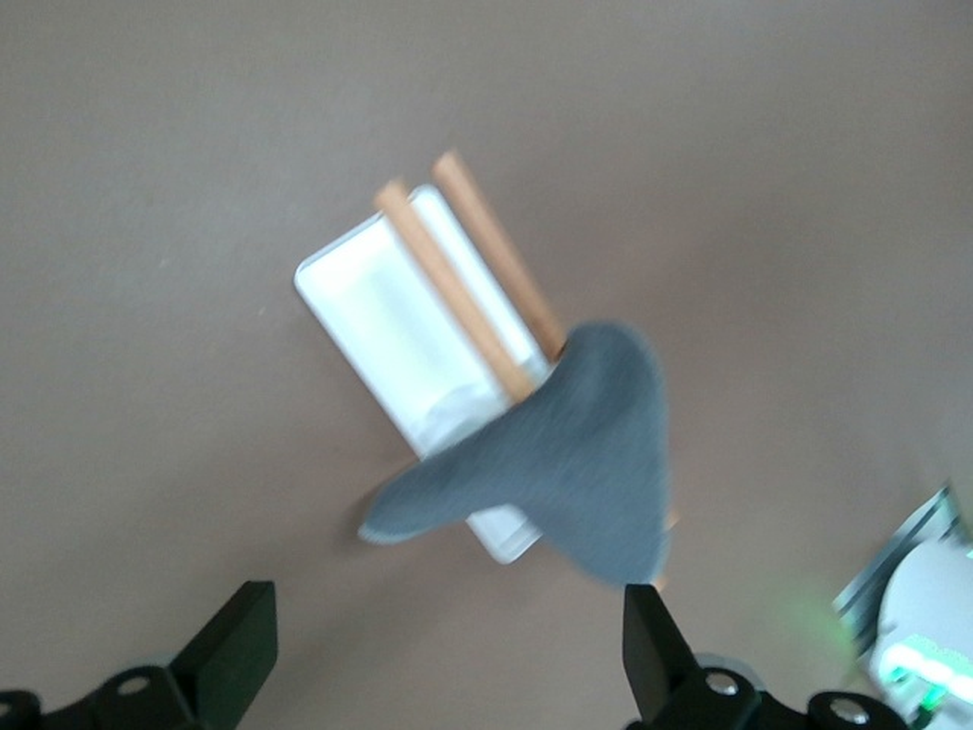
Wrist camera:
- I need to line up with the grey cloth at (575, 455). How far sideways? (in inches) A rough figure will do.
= right: 2
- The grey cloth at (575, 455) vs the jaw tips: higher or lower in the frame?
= higher
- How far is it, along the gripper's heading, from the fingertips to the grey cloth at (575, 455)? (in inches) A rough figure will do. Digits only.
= 4
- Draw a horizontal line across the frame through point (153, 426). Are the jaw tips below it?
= yes
